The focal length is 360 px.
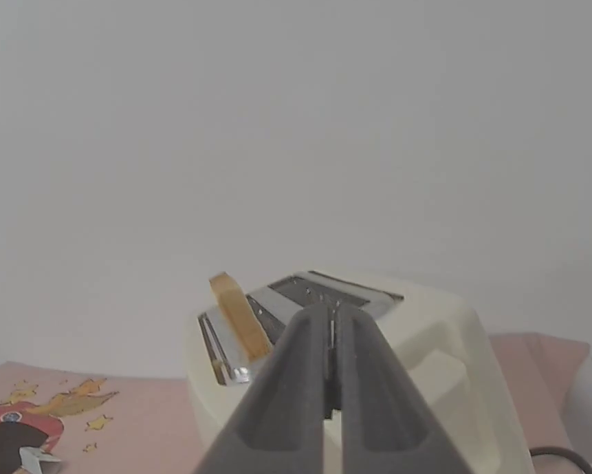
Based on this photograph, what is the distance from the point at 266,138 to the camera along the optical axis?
40.9 centimetres

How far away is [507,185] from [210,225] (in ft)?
1.16

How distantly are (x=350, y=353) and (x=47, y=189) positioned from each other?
720 mm

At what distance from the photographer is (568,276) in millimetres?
320

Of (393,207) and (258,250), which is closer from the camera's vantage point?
(393,207)

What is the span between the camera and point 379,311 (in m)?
0.18

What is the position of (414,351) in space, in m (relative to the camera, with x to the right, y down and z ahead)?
(0.043, 0.045, 0.135)

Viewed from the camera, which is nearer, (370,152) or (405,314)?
(405,314)

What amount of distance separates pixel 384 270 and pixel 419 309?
0.24m

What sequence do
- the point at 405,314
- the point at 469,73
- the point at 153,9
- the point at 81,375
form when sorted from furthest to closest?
the point at 81,375, the point at 153,9, the point at 469,73, the point at 405,314

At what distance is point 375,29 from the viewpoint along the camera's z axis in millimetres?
328

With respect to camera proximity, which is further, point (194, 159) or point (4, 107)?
point (4, 107)

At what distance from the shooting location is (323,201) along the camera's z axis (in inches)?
15.71

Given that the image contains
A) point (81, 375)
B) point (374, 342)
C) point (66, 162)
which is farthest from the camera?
point (81, 375)

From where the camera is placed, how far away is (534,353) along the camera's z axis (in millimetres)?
333

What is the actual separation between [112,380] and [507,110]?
73.3 centimetres

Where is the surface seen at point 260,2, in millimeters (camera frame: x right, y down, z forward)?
(-49, -279, 370)

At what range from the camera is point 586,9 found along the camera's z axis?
0.23 meters

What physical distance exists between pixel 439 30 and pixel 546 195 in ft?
0.66

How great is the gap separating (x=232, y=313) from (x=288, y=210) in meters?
0.25

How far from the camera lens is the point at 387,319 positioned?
163 mm

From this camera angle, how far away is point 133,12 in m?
0.45

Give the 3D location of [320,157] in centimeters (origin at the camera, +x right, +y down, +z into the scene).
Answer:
(2.6, -8.7, 38.9)
